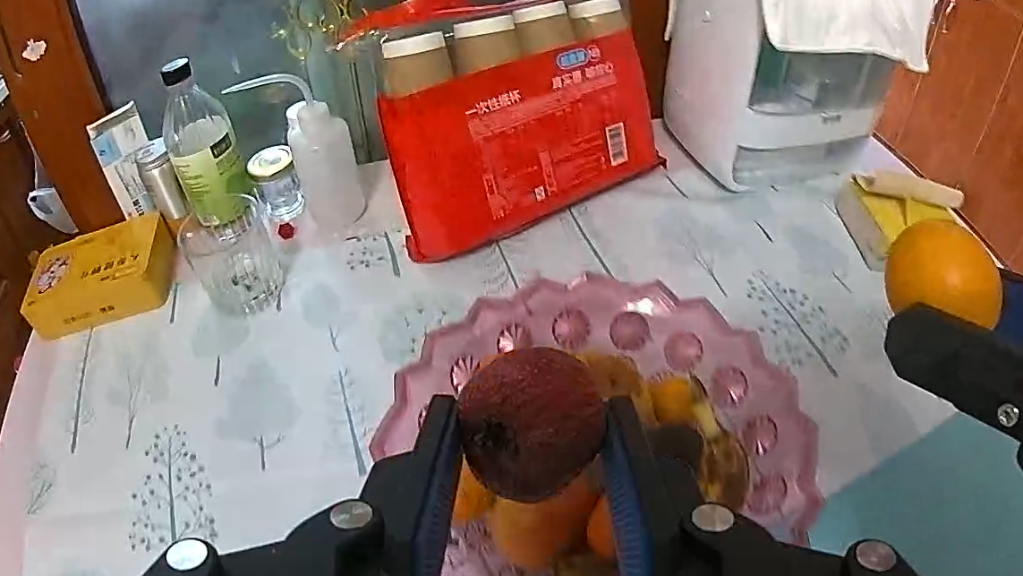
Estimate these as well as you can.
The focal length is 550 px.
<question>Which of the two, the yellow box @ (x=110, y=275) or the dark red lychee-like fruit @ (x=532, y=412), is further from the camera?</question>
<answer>yellow box</answer>
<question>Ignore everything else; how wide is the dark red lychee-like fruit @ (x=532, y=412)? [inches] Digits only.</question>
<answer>1.2</answer>
